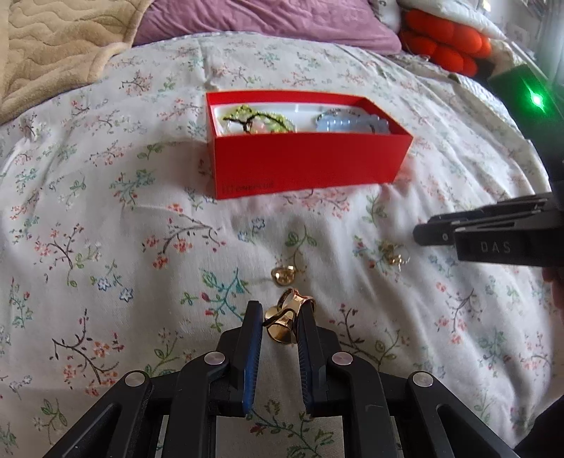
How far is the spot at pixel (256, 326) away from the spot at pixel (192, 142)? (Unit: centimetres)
20.6 centimetres
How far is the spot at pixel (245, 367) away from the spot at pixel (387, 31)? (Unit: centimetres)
96.0 centimetres
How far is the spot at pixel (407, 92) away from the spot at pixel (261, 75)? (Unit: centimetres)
30.4 centimetres
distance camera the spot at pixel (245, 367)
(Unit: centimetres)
7.4 centimetres
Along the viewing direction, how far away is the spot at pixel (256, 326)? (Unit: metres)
0.098 metres
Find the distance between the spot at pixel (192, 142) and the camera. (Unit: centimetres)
23.7 centimetres
